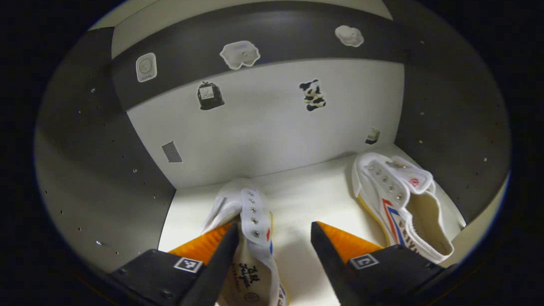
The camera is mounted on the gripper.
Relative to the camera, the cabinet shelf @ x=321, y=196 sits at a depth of 23.3 cm.
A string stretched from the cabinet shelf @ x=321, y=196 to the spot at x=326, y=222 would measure 5.1 cm.
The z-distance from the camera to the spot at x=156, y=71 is 15.3 cm.
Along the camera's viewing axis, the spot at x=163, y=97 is 18.1 cm out.
